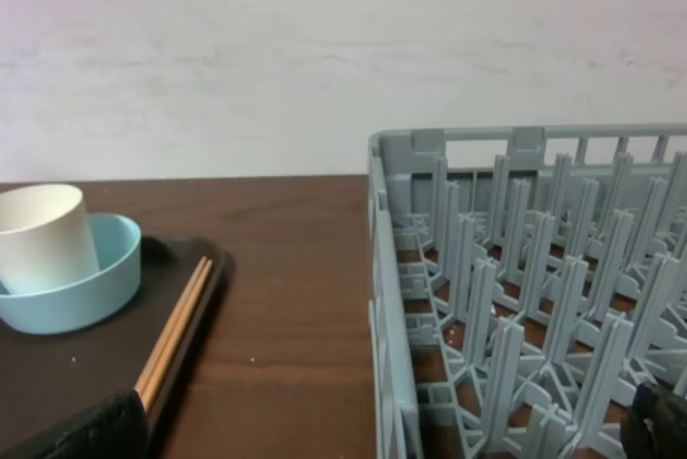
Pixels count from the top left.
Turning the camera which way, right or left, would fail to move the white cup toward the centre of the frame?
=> right
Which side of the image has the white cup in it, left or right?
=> left
